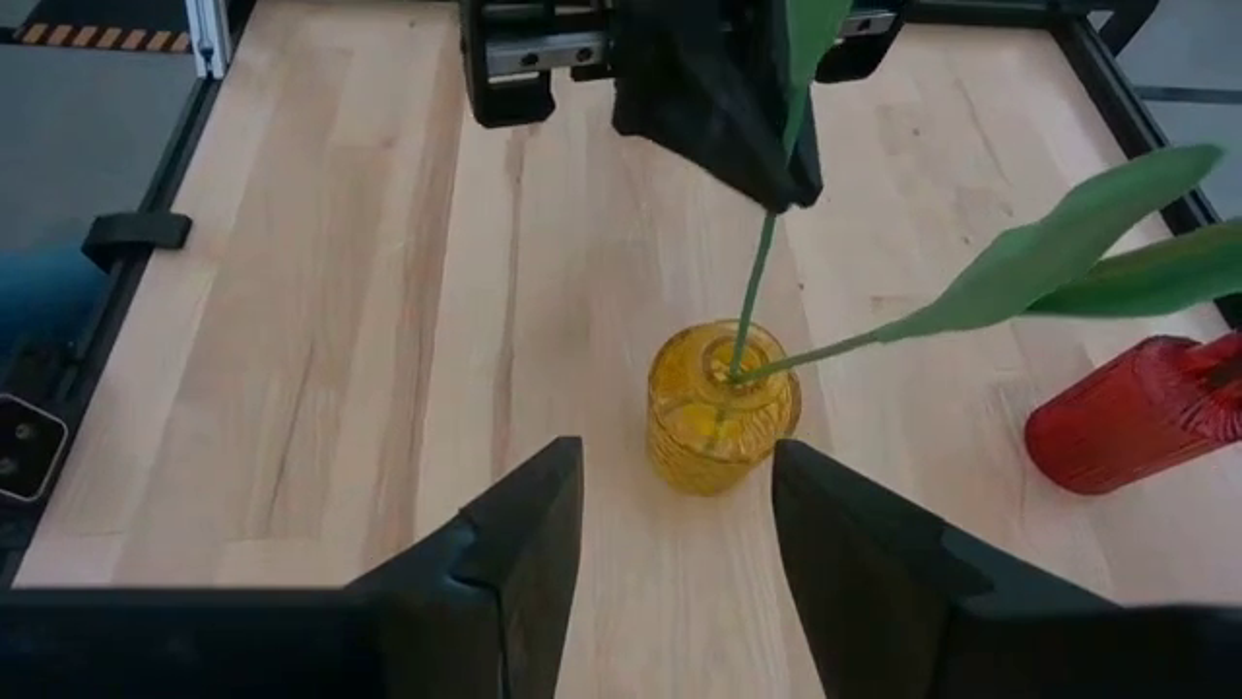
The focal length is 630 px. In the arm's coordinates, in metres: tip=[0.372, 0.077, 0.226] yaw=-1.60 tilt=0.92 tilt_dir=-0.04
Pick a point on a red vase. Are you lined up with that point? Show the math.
Red vase: pixel (1149, 414)
Where the gripper would land if lowered straight down: (641, 643)
Error right in the picture: about 0.243 m
Error up in the picture: about 0.093 m
Picture right, in the arm's axes = (cos(yaw), sin(yaw)) = (cos(-1.60), sin(-1.60)) = (-0.029, -1.000)
Picture up, in the arm's axes = (-sin(yaw), cos(yaw)) = (1.000, -0.029)
Move = error right * picture right + error up * picture up = 0.243 * (-0.029, -1.000) + 0.093 * (1.000, -0.029) = (0.086, -0.246) m
New position = tip + move = (0.372, 0.077) + (0.086, -0.246) = (0.458, -0.169) m
Length of the move = sqrt(0.086^2 + (-0.246)^2) = 0.261 m
Lined up (within 0.02 m)? 0.261 >= 0.02, so no
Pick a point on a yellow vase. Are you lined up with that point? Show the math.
Yellow vase: pixel (719, 420)
Where the gripper would land if lowered straight down: (641, 643)
Error right in the picture: about 0.032 m
Error up in the picture: about 0.079 m
Picture right, in the arm's axes = (cos(yaw), sin(yaw)) = (cos(-1.60), sin(-1.60)) = (-0.029, -1.000)
Picture up, in the arm's axes = (-sin(yaw), cos(yaw)) = (1.000, -0.029)
Move = error right * picture right + error up * picture up = 0.032 * (-0.029, -1.000) + 0.079 * (1.000, -0.029) = (0.078, -0.034) m
New position = tip + move = (0.372, 0.077) + (0.078, -0.034) = (0.450, 0.043) m
Length of the move = sqrt(0.078^2 + (-0.034)^2) = 0.085 m
Lined up (within 0.02 m)? 0.085 >= 0.02, so no
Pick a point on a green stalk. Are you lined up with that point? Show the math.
Green stalk: pixel (796, 99)
Where the gripper would land if lowered straight down: (641, 643)
Error right in the picture: about 0.047 m
Error up in the picture: about 0.143 m
Picture right, in the arm's axes = (cos(yaw), sin(yaw)) = (cos(-1.60), sin(-1.60)) = (-0.029, -1.000)
Picture up, in the arm's axes = (-sin(yaw), cos(yaw)) = (1.000, -0.029)
Move = error right * picture right + error up * picture up = 0.047 * (-0.029, -1.000) + 0.143 * (1.000, -0.029) = (0.142, -0.051) m
New position = tip + move = (0.372, 0.077) + (0.142, -0.051) = (0.514, 0.026) m
Length of the move = sqrt(0.142^2 + (-0.051)^2) = 0.151 m
Lined up (within 0.02 m)? 0.151 >= 0.02, so no
